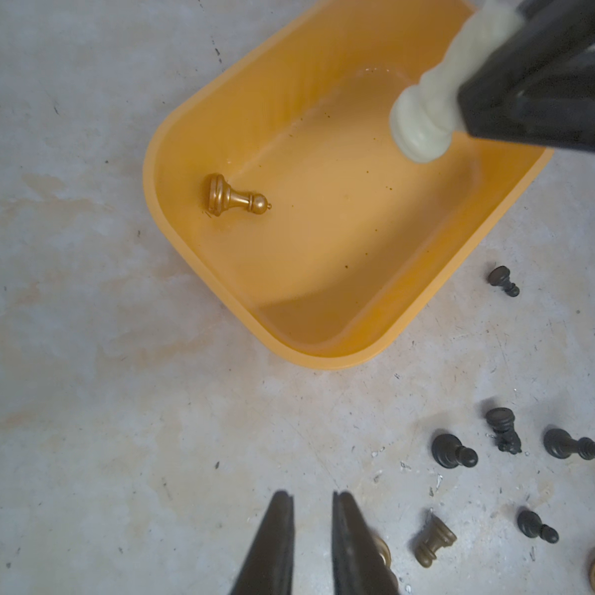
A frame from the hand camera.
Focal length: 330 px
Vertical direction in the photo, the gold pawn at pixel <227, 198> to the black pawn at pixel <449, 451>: down.
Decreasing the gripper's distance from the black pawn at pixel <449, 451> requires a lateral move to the right.
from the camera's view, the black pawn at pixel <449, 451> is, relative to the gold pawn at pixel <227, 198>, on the right.
